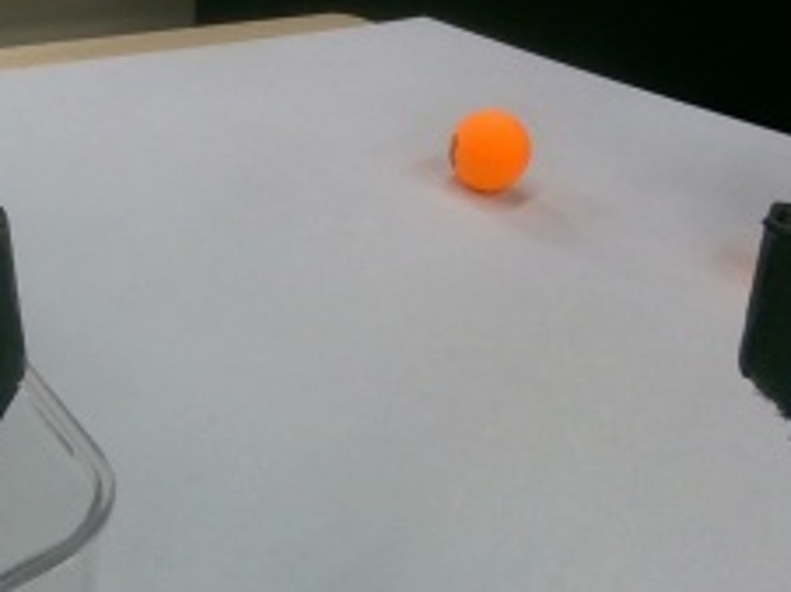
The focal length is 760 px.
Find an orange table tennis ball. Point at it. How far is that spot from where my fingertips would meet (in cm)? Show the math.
Where the fingertips would meet: at (369, 236), depth ~ 11.4 cm
Orange table tennis ball: at (491, 141), depth ~ 36.4 cm
Forward = object depth - fingertip depth = 36.4 - 11.4 = 25.0 cm
Right of the fingertips ~ 8.0 cm
Down from the fingertips ~ -2.9 cm
Distance = sqrt(forward**2 + right**2 + down**2) = sqrt(25.0**2 + 8.0**2 + (-2.9)**2) = 26.4 cm
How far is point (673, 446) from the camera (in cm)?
23.5
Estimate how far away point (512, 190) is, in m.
0.392
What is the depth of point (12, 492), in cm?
11.0
